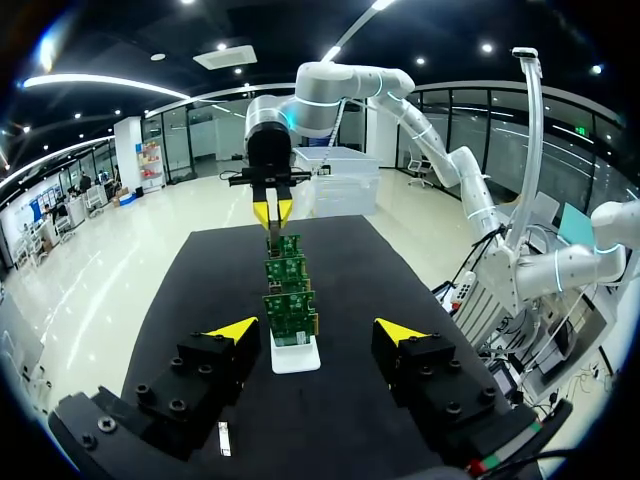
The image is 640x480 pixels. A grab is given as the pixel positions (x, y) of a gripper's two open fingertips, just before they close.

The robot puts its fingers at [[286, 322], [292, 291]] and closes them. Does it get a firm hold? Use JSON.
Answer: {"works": true}

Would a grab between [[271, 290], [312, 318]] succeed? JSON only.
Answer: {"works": true}

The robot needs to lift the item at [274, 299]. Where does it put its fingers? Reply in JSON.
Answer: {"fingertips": [[261, 306], [319, 304]]}

